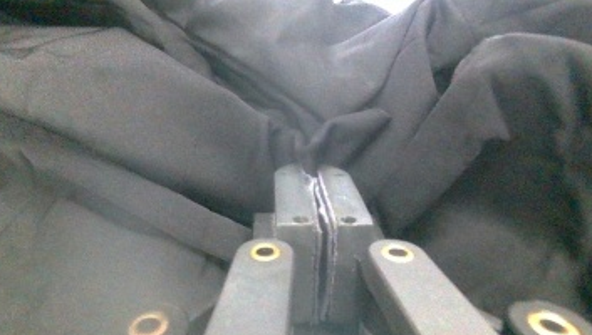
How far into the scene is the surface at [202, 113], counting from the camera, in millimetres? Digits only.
157

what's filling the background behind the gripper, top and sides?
dark, crumpled fabric

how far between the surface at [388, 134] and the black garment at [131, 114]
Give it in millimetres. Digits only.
113

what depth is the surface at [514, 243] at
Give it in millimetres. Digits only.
150

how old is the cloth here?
can't tell its age from a photo

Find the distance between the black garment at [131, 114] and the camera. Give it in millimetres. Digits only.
153

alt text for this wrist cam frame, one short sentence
A robot gripper with its jaws closed together in front of folds of dark fabric.

